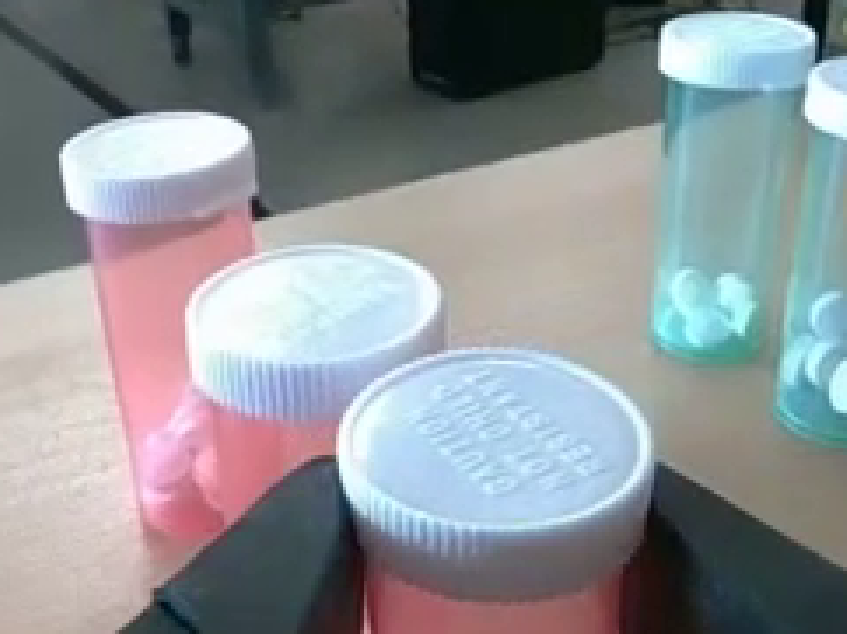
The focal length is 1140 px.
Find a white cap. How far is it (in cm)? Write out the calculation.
Location: (491, 436)
Edges: (341, 476), (652, 476)
Size in the image = 652 - 341 = 311 px
True size ~ 2.5 cm
Depth = focal length * true size / size in the image = 1140 * 2.5 / 311 = 9.2 cm
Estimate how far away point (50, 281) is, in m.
0.258
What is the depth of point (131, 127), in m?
0.166
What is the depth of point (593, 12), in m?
3.504
